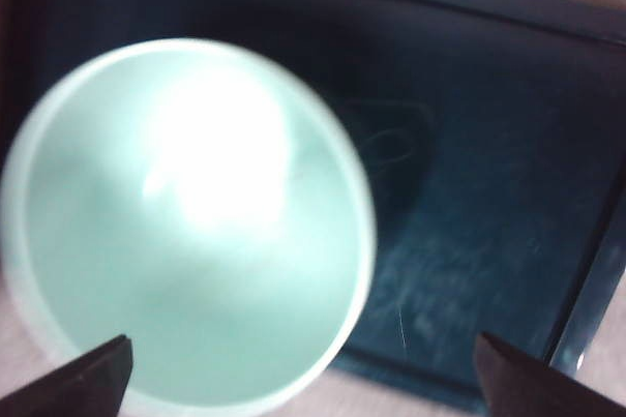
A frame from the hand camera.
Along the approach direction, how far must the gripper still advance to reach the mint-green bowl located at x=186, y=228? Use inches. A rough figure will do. Approx. 4 in.
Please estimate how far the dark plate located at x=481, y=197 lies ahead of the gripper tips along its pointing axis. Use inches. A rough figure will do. Approx. 3 in.
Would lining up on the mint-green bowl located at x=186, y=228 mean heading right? No.
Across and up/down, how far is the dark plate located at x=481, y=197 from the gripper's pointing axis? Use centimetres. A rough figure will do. 7 cm to the right, 2 cm up.
